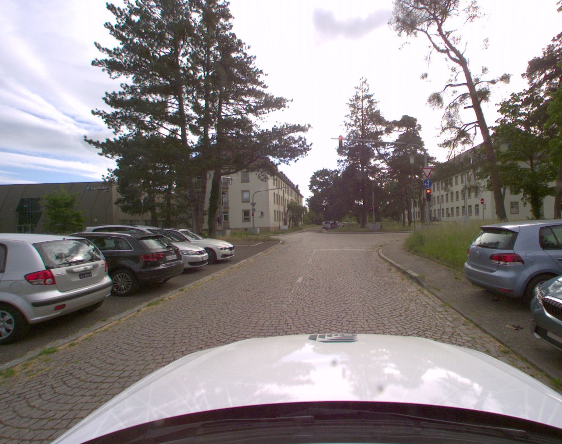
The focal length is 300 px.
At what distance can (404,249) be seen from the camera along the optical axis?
13900mm

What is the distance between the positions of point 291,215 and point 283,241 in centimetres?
4783

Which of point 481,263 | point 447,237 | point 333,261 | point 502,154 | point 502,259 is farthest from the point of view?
point 502,154

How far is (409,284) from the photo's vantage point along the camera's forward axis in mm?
6833

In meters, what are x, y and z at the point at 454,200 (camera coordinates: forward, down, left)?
(63.45, -5.05, -40.54)

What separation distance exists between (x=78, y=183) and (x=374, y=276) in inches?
2572

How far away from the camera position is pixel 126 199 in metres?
52.6

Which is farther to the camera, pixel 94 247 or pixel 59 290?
pixel 94 247

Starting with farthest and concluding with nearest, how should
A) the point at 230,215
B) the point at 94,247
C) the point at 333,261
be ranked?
the point at 230,215
the point at 333,261
the point at 94,247

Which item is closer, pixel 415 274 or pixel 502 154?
pixel 415 274

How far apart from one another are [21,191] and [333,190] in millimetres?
56918

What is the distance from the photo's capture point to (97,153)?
2240cm

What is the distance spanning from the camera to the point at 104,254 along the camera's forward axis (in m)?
6.15

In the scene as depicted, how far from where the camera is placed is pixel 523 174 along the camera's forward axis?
79.2 ft

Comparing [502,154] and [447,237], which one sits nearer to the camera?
[447,237]

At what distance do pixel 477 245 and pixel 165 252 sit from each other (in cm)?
714

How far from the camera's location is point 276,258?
44.1 ft

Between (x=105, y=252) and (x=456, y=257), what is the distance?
341 inches

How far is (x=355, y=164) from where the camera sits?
4685 cm

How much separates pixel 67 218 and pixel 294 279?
48555 millimetres

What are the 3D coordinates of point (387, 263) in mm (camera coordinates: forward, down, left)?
(10424, 1510, -3956)

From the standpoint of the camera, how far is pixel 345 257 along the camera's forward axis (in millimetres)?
12484

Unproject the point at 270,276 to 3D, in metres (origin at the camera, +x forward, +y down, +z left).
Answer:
(8.67, 1.56, 0.24)
